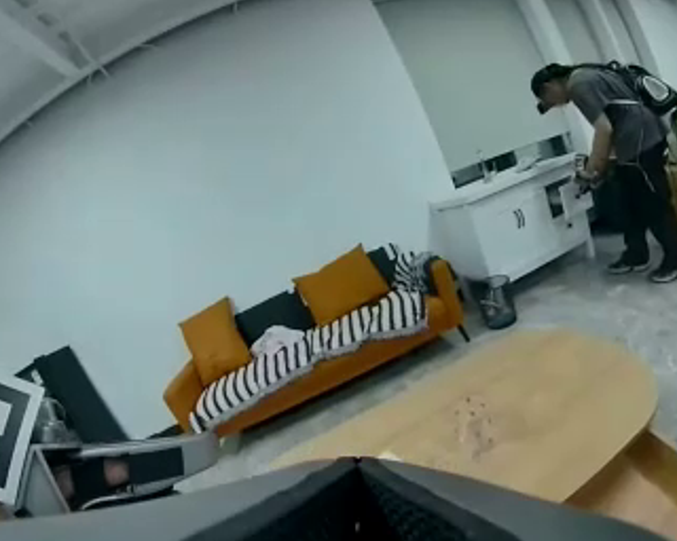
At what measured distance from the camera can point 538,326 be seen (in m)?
1.549

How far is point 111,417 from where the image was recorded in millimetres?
2033

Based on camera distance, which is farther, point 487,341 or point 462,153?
point 462,153

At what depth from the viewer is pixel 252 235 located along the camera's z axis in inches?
83.35

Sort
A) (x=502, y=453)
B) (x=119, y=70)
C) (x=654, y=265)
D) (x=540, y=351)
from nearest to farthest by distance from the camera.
(x=502, y=453)
(x=540, y=351)
(x=654, y=265)
(x=119, y=70)

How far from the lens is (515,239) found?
6.151 ft

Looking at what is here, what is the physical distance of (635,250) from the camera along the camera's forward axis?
5.089 ft

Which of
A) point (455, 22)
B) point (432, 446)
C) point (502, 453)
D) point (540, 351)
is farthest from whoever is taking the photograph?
point (455, 22)

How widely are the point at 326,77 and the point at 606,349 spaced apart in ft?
7.427

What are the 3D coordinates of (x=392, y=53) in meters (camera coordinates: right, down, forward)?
(0.375, -1.621, 2.143)

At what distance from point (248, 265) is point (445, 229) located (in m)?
1.382

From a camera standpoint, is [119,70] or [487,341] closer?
[487,341]

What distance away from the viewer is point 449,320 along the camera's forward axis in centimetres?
164.2

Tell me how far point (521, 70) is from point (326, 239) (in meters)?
2.406

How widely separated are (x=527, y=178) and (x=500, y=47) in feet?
5.148

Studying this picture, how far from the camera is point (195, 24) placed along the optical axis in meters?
1.922

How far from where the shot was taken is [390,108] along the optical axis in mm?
2170

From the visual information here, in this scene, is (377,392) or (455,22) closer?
(377,392)

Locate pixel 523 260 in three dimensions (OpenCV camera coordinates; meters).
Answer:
(1.205, -0.081, 1.895)

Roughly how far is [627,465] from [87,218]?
2855 millimetres

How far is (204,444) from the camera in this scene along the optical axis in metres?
0.201

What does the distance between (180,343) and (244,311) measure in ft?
1.707

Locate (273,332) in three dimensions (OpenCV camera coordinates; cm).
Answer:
(-40.0, 38.0, 192.7)
